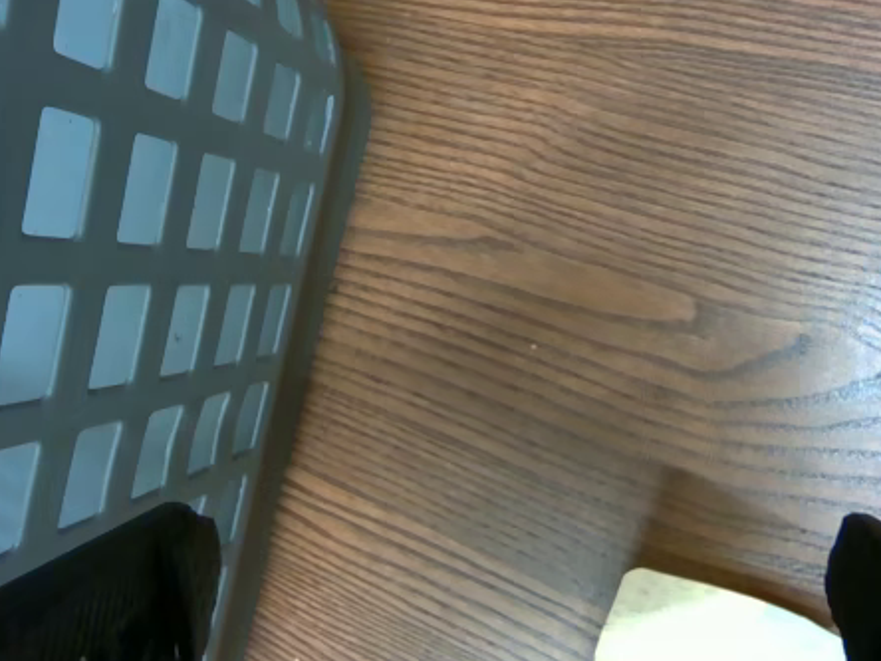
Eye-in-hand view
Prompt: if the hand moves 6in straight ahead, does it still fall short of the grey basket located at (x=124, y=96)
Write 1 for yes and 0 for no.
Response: 0

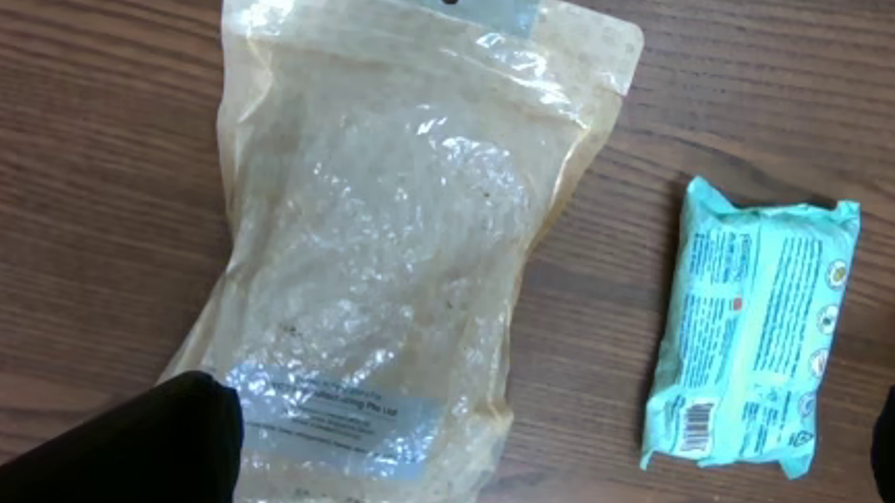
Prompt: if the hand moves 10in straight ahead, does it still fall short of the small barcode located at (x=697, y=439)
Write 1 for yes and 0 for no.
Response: 0

